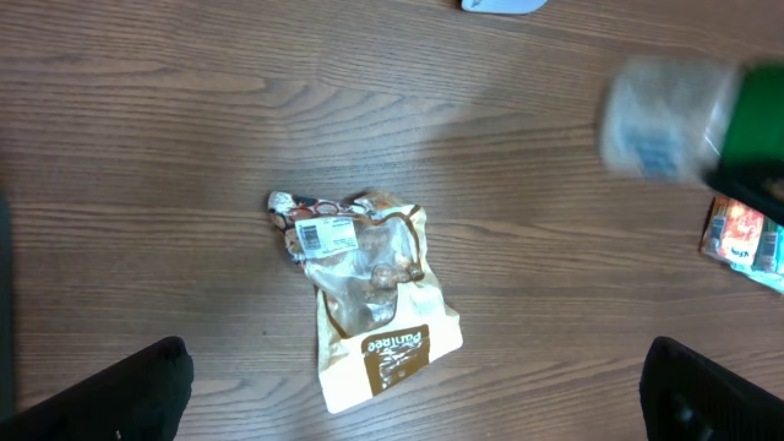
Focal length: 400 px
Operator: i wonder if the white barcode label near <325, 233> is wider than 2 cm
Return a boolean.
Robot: True
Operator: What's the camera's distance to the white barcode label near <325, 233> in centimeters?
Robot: 34.6 cm.
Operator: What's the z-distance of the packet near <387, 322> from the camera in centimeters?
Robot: 37.0 cm.
